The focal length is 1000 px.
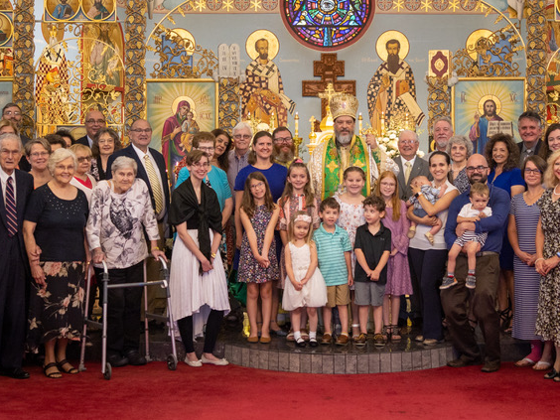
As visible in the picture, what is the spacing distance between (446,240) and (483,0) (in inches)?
203

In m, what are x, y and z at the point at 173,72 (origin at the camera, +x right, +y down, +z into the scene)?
(-1.32, -1.70, 12.33)

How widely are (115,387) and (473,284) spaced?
2843mm

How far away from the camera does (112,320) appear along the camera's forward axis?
26.3ft

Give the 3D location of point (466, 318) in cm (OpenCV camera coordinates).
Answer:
(147, 85, 791)

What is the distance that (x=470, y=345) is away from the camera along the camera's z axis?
798 centimetres

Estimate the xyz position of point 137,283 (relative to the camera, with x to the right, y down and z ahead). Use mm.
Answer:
(-1095, 561, 7785)

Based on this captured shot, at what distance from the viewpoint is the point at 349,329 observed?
8247 millimetres

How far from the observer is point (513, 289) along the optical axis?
8.10 metres

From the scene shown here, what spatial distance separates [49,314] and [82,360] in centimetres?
47

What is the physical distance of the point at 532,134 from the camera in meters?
9.34

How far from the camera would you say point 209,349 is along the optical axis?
8.13 meters

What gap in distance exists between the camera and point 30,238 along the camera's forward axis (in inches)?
300

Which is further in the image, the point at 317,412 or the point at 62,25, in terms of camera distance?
the point at 62,25

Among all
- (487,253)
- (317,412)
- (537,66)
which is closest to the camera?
(317,412)

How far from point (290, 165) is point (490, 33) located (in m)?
4.71

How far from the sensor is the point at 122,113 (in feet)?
40.1

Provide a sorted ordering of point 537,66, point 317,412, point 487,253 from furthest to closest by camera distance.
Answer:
1. point 537,66
2. point 487,253
3. point 317,412

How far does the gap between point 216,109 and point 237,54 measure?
2.49ft

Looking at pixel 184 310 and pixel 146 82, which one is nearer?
pixel 184 310

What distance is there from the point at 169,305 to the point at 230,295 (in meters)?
0.98

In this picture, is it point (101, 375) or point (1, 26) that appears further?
point (1, 26)

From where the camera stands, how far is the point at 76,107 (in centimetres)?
1223
